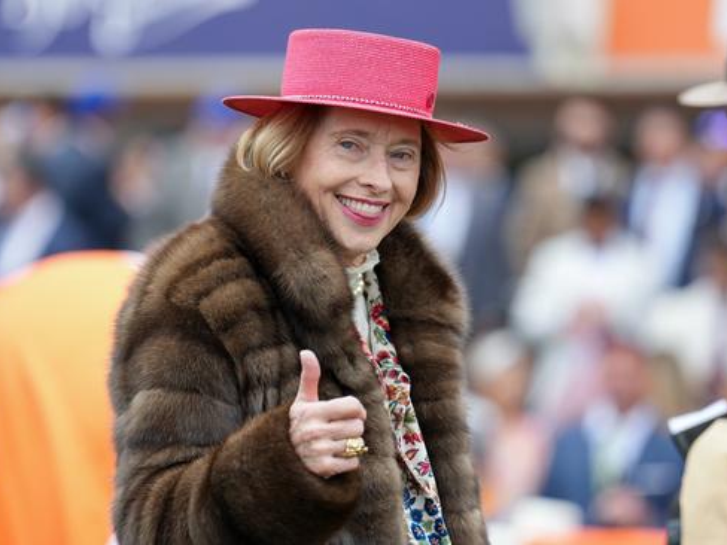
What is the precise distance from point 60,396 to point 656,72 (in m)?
10.3

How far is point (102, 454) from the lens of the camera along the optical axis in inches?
190

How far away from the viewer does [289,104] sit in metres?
3.90

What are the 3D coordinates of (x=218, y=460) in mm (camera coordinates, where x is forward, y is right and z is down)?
(3501, -279, 362)

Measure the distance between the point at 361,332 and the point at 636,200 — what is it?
25.8ft

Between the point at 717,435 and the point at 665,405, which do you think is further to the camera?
the point at 665,405

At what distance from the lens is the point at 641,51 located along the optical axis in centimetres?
1461

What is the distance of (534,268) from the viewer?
37.5 feet

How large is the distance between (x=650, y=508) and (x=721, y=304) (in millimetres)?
2269

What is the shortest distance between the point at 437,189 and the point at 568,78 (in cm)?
1066

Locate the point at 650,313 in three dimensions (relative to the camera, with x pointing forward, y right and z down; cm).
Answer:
(1053, 165, 24)

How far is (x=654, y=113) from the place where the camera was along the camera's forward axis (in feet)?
38.6

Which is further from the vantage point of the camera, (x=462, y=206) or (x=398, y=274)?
(x=462, y=206)

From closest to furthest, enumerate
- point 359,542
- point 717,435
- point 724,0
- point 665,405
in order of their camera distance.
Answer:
point 359,542 < point 717,435 < point 665,405 < point 724,0

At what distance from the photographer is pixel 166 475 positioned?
355 centimetres

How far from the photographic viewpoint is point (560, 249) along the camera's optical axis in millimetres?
11152

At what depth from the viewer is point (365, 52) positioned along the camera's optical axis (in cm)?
390

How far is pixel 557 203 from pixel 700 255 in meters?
1.36

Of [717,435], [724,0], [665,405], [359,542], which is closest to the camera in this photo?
[359,542]

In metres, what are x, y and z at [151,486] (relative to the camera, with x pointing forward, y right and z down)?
(3.56, -0.42, 0.42)

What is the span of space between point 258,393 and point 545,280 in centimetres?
752

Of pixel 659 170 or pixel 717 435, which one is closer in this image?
pixel 717 435

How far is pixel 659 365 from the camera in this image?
30.4ft
